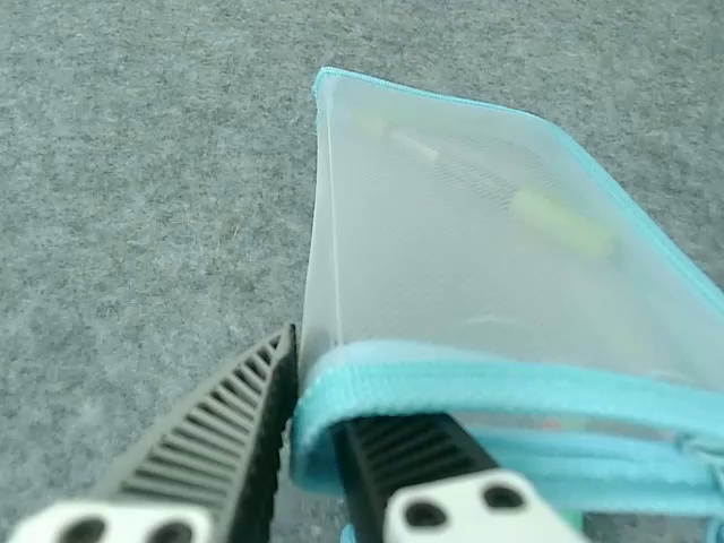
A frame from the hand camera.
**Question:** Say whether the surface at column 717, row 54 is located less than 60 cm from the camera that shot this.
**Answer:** Yep

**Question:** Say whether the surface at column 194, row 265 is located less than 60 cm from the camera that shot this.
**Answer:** Yep

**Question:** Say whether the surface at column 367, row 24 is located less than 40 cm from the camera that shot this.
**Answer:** Yep

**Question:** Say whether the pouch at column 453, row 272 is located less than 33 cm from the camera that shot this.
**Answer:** Yep

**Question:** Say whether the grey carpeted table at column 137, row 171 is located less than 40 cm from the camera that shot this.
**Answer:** Yep

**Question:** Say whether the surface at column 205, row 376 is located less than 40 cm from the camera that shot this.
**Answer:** Yep

